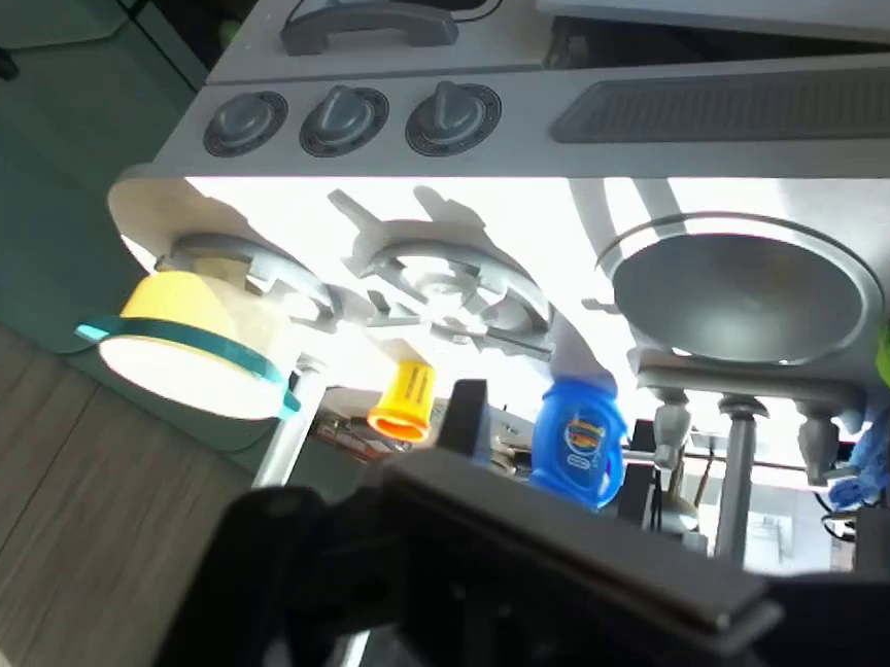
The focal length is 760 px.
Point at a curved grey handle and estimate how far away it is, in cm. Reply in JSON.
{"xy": [426, 22], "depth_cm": 46.7}
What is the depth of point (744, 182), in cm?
36.0
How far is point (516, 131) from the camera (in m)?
0.42
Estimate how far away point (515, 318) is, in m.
0.51
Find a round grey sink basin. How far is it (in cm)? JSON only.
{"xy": [742, 289], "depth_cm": 43.7}
